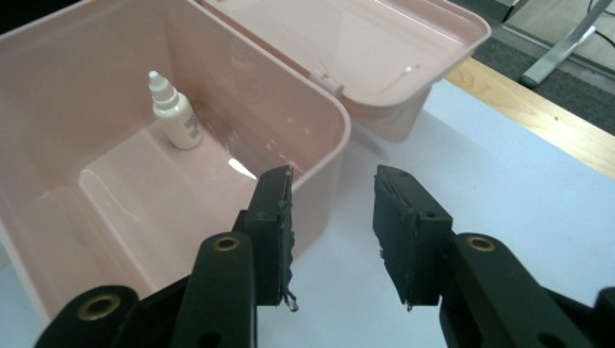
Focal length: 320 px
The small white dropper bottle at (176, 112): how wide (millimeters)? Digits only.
29

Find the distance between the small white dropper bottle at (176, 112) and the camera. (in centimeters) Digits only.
26.7

